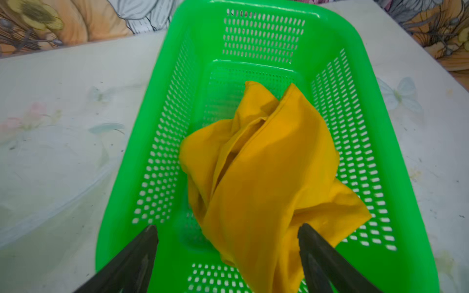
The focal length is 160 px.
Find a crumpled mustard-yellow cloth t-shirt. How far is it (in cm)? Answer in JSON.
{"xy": [266, 177], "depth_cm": 16.9}
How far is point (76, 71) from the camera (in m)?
0.298
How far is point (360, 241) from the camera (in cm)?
17.3
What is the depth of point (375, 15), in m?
0.431
